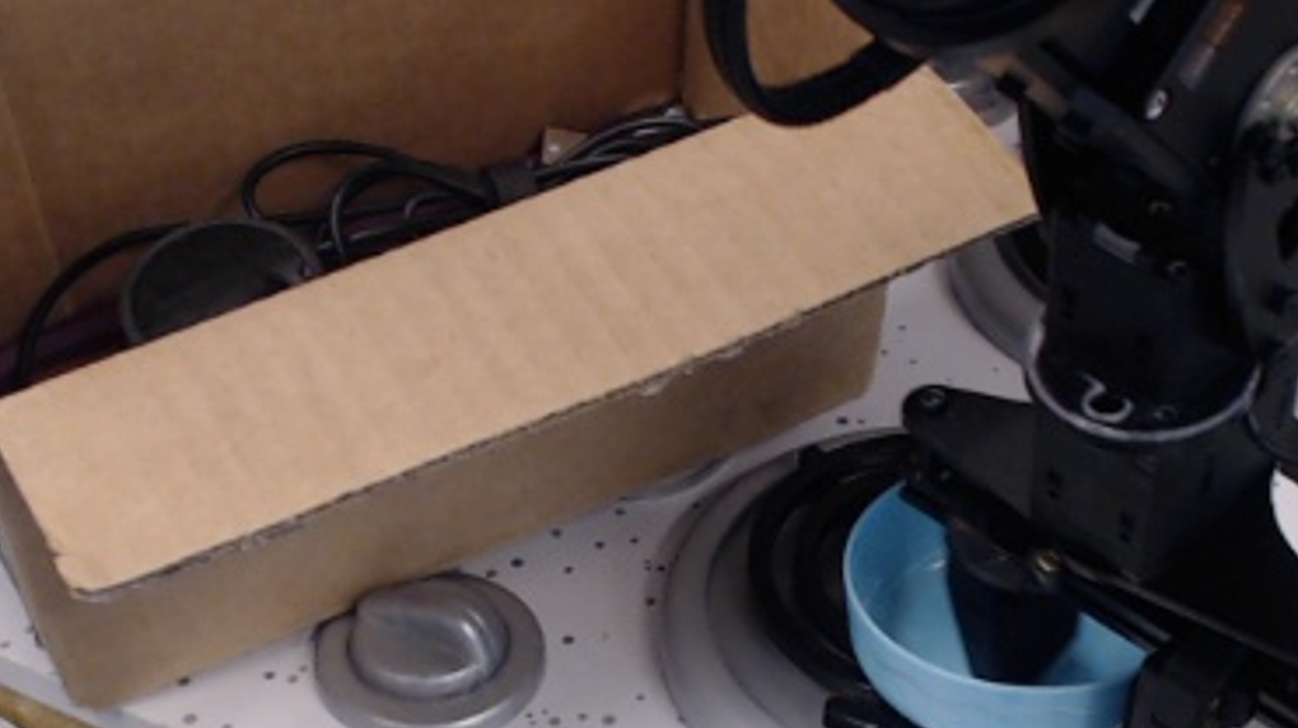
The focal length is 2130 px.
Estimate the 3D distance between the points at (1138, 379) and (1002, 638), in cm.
10.4
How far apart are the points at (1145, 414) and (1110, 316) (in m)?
0.019
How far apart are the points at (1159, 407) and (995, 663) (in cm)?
10.8
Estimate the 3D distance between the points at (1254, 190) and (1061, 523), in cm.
10.3
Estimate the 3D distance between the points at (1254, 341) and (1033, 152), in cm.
4.7
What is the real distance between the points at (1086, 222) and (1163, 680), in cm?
10.2
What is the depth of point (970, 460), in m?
0.419
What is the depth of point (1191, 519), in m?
0.395
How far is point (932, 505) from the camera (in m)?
0.445
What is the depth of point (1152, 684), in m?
0.412
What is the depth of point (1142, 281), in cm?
33.9
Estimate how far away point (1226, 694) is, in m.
0.409
